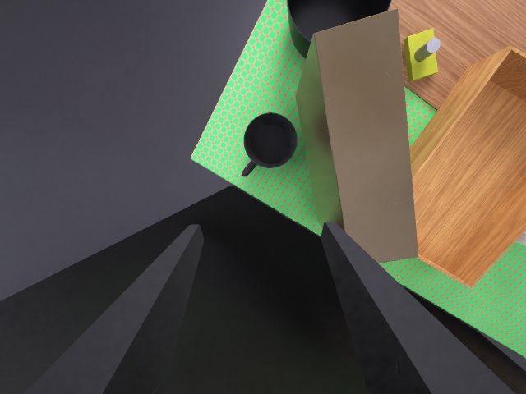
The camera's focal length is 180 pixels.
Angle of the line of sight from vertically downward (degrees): 11
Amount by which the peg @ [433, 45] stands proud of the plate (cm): 2.4
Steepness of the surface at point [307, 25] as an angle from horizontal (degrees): 0
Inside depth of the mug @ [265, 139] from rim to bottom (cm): 5.8
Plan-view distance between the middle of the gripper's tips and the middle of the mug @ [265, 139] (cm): 8.2
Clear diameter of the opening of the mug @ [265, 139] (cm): 7.9
